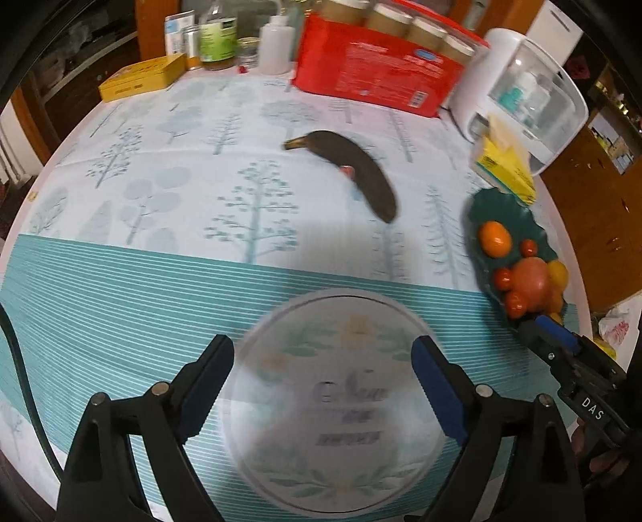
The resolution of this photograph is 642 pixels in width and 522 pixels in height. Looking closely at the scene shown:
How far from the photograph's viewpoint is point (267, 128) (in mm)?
275

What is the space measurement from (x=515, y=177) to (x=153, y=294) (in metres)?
0.511

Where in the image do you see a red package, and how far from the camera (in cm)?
(373, 78), 29.9 cm

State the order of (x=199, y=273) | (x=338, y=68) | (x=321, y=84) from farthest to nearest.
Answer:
(x=321, y=84), (x=338, y=68), (x=199, y=273)

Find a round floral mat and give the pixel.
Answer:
[333,402]

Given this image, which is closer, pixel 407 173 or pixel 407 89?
pixel 407 173

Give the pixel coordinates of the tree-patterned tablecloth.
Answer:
[169,201]

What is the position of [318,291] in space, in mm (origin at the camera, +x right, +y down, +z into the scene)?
(-1, 16, 203)

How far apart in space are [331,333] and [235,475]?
141 mm

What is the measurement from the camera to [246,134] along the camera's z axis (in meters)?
0.264

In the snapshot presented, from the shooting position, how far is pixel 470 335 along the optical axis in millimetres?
213

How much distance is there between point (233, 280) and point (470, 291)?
239mm

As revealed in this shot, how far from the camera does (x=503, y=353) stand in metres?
0.213

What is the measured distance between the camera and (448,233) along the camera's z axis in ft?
0.852

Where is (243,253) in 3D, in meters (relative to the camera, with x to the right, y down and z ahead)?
(-0.064, -0.016, 0.203)

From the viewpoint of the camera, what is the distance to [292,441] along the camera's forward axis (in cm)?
15.2

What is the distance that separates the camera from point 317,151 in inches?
10.07

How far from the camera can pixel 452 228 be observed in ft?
0.871

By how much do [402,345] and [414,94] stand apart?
405 millimetres

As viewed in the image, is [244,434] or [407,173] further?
[407,173]

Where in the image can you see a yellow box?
[143,76]
